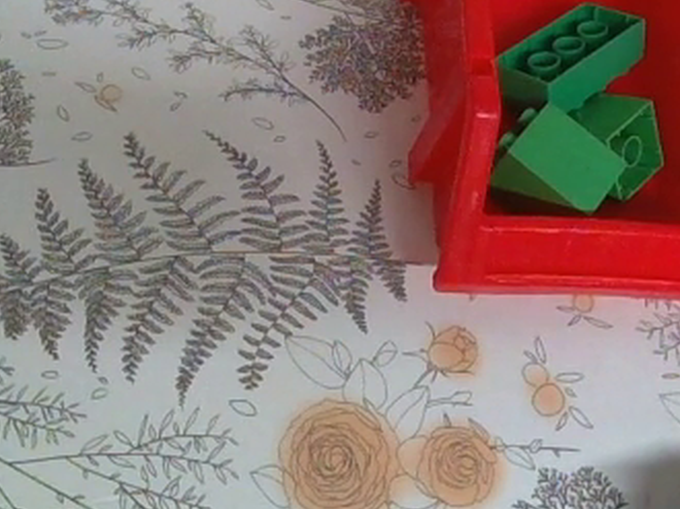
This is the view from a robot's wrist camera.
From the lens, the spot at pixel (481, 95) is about 0.243 meters away.
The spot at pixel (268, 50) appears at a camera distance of 0.329 meters.
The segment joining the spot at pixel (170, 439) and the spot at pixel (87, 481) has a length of 0.027 meters.
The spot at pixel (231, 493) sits 0.265 meters from the camera.
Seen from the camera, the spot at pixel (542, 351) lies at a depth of 0.302 meters.
